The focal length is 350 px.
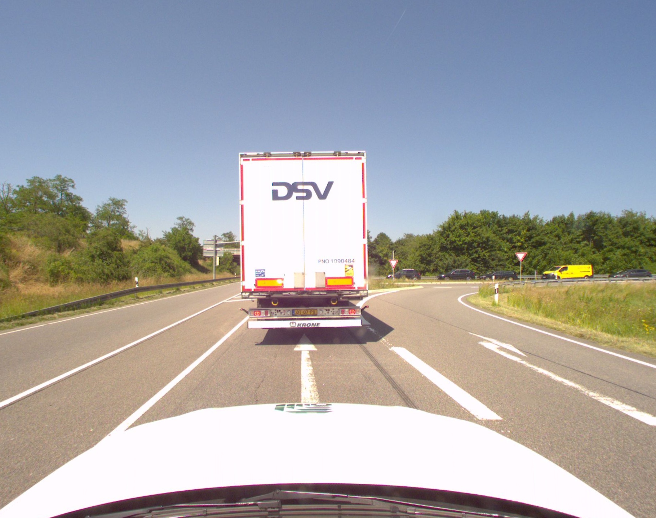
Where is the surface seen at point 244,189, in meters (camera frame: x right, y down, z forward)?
(-1.77, -1.41, 7.15)

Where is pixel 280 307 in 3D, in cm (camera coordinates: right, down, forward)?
(-136, 132, 949)

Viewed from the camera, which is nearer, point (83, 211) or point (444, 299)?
point (444, 299)

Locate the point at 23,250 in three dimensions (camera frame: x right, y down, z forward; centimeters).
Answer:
(-2133, -61, 2268)

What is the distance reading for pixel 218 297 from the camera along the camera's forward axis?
20406 millimetres

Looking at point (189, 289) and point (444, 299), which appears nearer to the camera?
point (444, 299)

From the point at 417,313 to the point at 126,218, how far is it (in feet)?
258

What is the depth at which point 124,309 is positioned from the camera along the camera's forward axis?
14.5m

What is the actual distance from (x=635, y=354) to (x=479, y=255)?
1904 inches

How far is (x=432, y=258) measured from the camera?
55734 mm

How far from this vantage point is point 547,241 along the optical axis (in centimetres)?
5462

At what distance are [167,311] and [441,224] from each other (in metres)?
48.0

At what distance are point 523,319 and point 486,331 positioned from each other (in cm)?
355

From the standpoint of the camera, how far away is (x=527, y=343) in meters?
7.55

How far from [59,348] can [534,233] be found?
2314 inches

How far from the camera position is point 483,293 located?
2242 cm

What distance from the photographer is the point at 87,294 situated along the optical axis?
1678 cm

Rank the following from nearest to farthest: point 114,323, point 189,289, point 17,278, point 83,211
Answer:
1. point 114,323
2. point 17,278
3. point 189,289
4. point 83,211

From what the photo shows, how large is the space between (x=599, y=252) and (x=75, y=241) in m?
69.0

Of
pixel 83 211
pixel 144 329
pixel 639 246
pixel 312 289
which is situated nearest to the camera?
pixel 312 289

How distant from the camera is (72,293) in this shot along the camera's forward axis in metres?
16.6

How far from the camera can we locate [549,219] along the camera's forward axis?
5673 centimetres

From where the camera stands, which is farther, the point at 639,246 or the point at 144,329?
the point at 639,246
